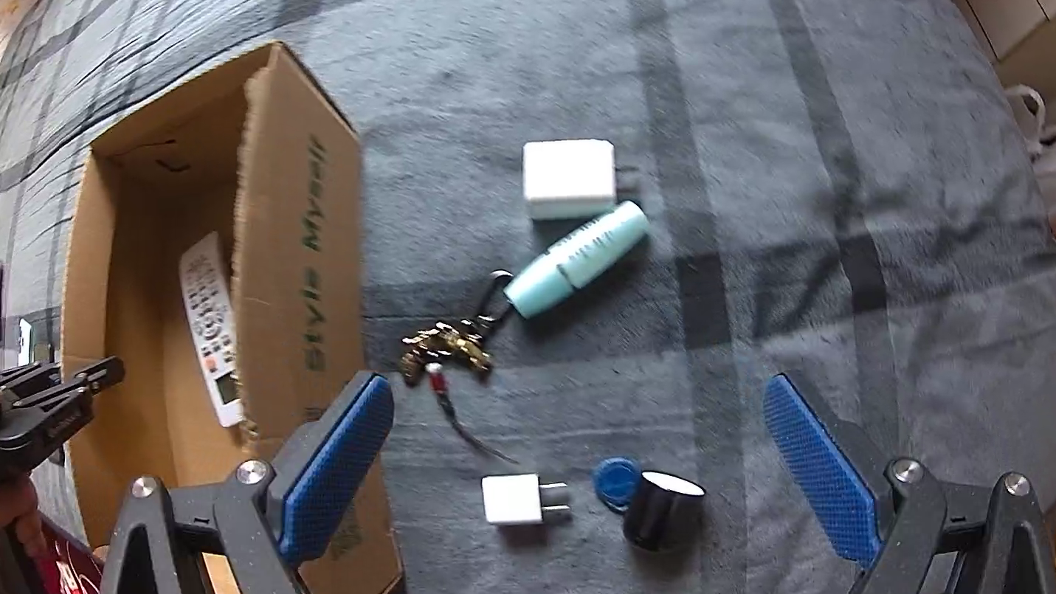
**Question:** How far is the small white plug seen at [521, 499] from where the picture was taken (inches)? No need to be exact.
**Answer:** 8 in

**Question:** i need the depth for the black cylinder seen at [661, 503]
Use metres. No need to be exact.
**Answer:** 0.20 m

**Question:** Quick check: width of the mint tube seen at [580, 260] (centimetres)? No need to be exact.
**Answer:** 3 cm

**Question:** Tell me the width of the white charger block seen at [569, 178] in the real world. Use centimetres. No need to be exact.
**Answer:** 5 cm

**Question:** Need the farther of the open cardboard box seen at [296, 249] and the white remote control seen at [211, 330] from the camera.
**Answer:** the white remote control

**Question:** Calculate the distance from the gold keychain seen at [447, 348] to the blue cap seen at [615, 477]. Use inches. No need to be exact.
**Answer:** 5 in

